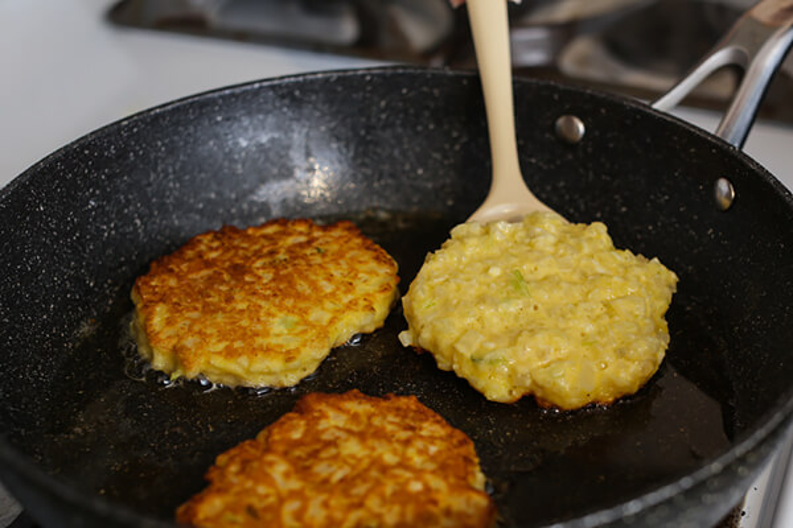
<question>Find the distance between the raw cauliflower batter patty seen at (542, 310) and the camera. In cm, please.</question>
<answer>Estimated at 45.8 cm.</answer>
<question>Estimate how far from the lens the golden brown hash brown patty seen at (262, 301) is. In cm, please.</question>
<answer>Roughly 47.3 cm.</answer>
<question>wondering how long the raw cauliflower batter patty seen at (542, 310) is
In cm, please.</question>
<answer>Looks like 9.2 cm.</answer>
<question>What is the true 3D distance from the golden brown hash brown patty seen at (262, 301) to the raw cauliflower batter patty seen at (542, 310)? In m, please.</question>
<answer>Straight line: 0.101 m.</answer>
